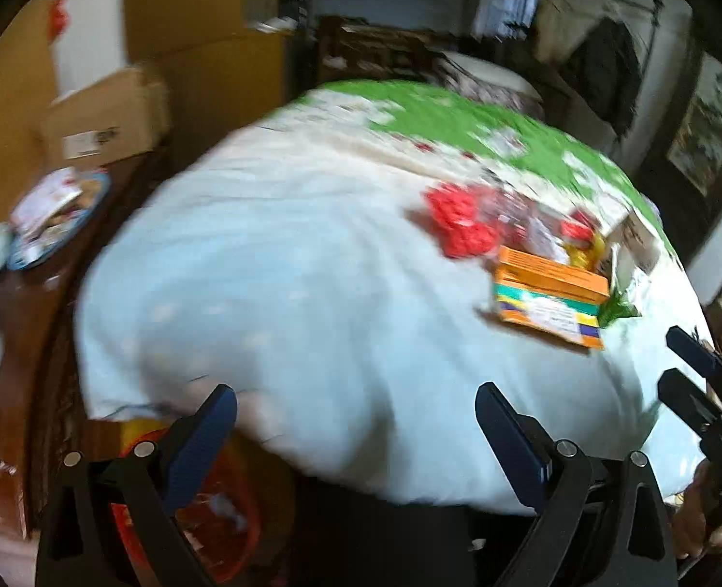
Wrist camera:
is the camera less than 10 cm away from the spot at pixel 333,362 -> no
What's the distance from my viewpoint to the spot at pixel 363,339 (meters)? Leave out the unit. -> 0.194
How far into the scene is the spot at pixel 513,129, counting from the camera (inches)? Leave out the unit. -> 20.5
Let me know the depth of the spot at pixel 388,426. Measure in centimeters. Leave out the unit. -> 16.4
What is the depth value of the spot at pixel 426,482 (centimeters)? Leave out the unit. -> 15.2
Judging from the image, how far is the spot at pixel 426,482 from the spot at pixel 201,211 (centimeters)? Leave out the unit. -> 29.4
